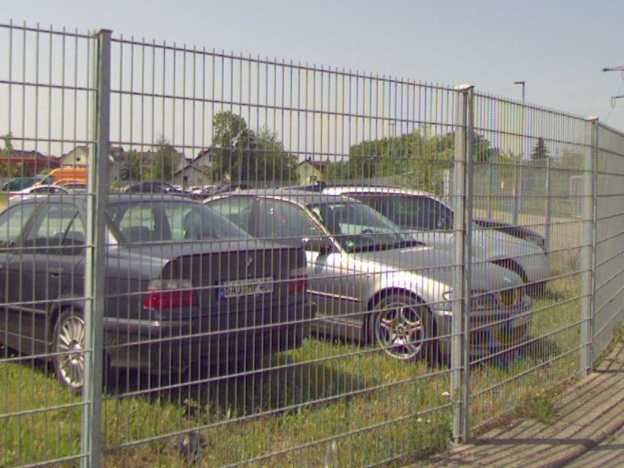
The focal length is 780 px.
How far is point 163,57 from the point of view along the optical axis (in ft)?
10.3

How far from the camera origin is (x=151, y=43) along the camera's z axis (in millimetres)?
3147

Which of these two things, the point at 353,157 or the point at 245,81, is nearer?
the point at 245,81

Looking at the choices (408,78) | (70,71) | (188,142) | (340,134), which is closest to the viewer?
(70,71)

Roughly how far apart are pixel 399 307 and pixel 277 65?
3624mm

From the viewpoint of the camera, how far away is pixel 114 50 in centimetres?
306

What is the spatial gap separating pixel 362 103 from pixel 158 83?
49.0 inches

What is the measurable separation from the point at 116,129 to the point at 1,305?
350cm

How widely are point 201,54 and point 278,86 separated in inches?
21.2

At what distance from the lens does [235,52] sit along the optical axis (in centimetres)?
348

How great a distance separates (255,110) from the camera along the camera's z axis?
3.51 metres

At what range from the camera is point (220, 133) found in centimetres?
344

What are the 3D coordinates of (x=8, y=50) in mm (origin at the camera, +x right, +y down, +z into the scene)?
(-1090, -631, 2695)

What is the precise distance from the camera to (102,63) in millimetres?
3020

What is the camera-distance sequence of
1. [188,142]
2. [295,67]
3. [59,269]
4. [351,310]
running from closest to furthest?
[188,142], [295,67], [59,269], [351,310]

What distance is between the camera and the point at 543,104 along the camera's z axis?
5.70 m

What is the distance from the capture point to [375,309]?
23.2 ft

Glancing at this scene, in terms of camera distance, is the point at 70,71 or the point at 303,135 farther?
the point at 303,135

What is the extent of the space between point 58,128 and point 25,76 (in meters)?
0.22

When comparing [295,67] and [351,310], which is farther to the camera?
[351,310]

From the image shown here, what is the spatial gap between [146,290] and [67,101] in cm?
212

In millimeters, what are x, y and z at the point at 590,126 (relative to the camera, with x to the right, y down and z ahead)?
(2325, -876, 6796)

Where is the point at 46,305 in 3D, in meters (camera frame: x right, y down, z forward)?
(-1.92, 0.49, 5.54)
